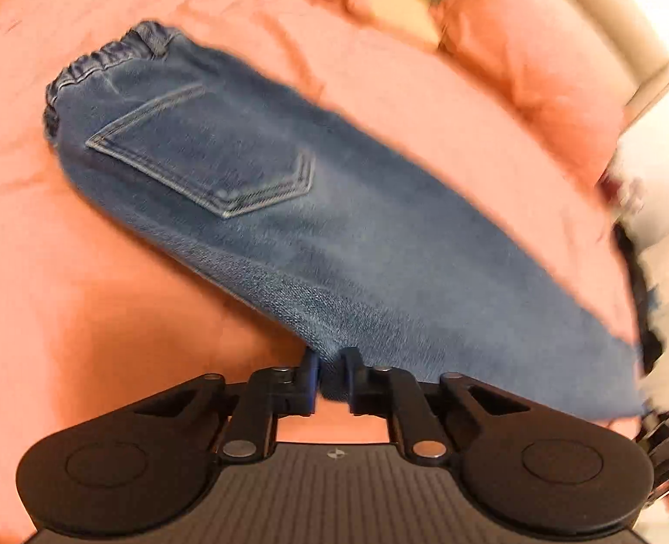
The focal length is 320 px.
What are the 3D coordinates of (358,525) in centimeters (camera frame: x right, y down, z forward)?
(0.4, 4.3, 4.2)

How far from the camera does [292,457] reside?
5.9cm

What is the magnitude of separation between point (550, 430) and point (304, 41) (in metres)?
0.527

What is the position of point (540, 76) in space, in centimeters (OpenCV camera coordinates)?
(48.3, -46.6, 53.5)

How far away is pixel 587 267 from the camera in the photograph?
1.734 ft

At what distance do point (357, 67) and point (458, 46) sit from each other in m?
0.326

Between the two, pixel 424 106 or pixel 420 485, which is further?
pixel 424 106

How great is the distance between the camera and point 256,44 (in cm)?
35.3

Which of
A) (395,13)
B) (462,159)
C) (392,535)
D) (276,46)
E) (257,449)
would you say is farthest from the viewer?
(395,13)

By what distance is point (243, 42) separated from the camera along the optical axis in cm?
34.6

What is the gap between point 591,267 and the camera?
1.774 feet

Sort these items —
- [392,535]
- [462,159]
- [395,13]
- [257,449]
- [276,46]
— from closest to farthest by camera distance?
[392,535] < [257,449] < [276,46] < [462,159] < [395,13]

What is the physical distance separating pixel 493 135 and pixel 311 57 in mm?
369

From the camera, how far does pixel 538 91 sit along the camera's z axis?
55.9 cm

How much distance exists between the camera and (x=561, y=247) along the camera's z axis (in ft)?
1.608

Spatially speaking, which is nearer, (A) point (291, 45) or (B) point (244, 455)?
(B) point (244, 455)

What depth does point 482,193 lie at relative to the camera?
0.422 meters

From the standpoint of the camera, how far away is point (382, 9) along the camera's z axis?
1.637 ft

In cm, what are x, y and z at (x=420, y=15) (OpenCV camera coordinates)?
(18.8, -57.1, 52.4)

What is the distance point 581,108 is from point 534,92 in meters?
0.166

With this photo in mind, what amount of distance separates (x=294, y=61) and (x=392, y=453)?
45.0 cm

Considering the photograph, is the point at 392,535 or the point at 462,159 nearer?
the point at 392,535
